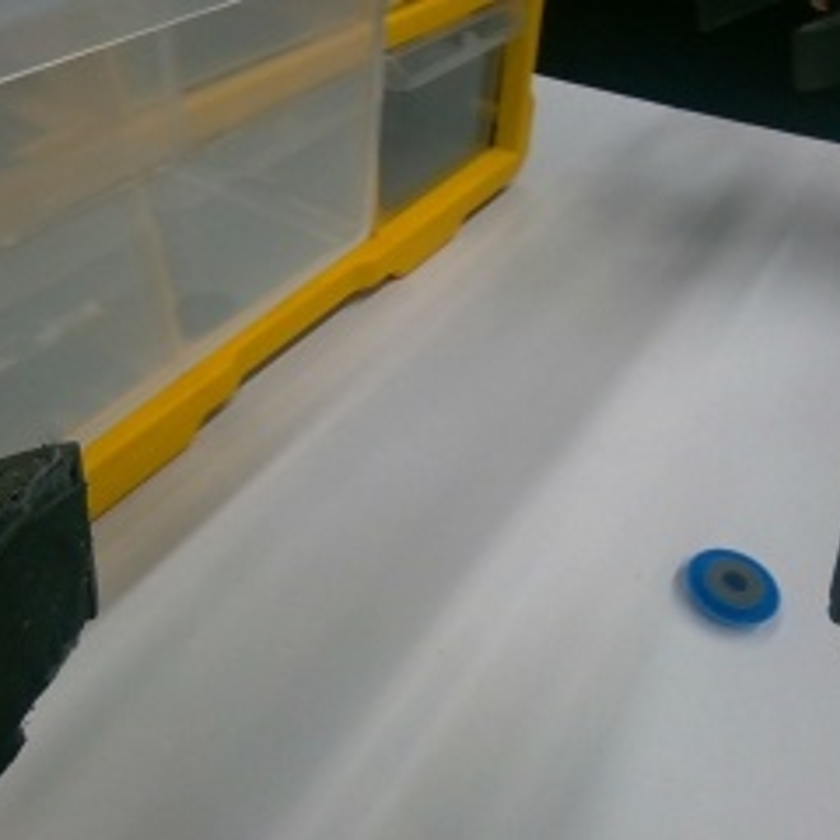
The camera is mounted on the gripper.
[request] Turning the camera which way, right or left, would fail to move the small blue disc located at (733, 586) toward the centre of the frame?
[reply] left
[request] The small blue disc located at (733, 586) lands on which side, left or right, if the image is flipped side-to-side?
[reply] left
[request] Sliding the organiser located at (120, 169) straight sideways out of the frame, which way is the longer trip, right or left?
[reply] right
